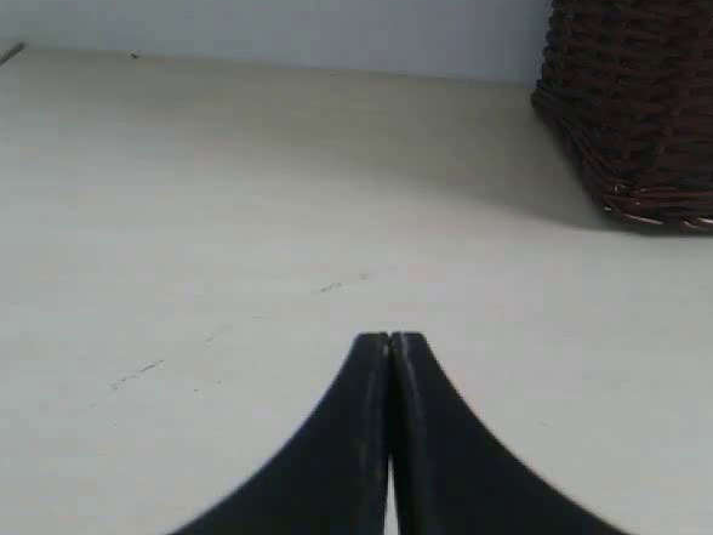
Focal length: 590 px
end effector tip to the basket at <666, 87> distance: 0.363 m
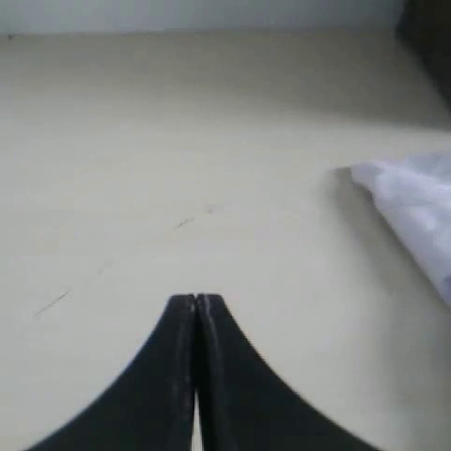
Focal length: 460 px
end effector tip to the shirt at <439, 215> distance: 0.274 m
